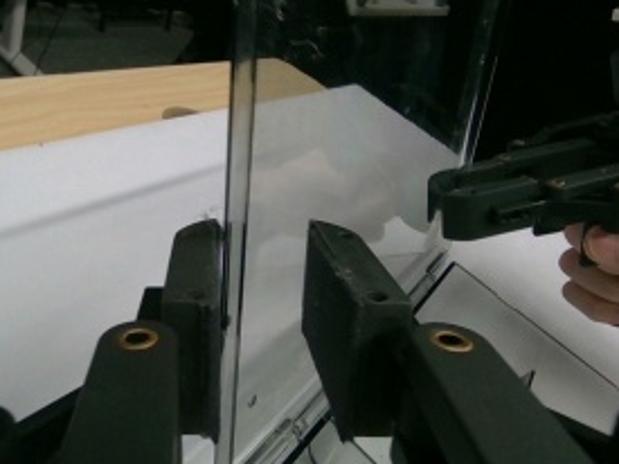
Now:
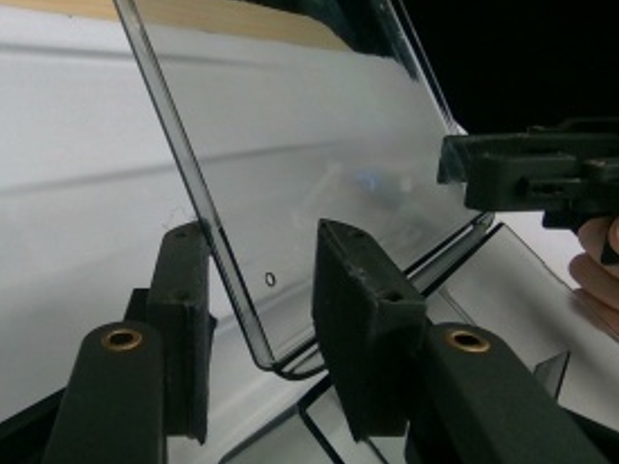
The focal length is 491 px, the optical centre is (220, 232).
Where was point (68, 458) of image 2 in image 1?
on the gripper
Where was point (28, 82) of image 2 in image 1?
[12, 226]
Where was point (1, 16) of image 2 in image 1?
out of view
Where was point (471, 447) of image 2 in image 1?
on the gripper
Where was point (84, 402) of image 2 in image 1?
on the gripper
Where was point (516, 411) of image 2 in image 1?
on the gripper
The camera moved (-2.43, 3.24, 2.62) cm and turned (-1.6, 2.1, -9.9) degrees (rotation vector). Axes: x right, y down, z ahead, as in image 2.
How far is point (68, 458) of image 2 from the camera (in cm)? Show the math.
Match in image 1: it moves with the camera, so can't triangulate
Depth by eye ~ 5.0 cm
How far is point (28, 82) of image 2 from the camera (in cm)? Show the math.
Match in image 1: (12, 226)
Lens distortion: small
Without the rotation = (12, 226) rotated by (1.6, -2.1, 9.9) degrees = (-4, 174)
Disparity in y = 174 - 82 = 92 px
Pixels from centre = 174 - 232 = -58 px
Depth = (focal length * move down - pixels from centre * move ahead) / disparity = (491 * 3.24 - (-58) * 2.62) / 92 = (1590.84 - (-151.96)) / 92 = 1742.8 / 92 = 18.9 cm
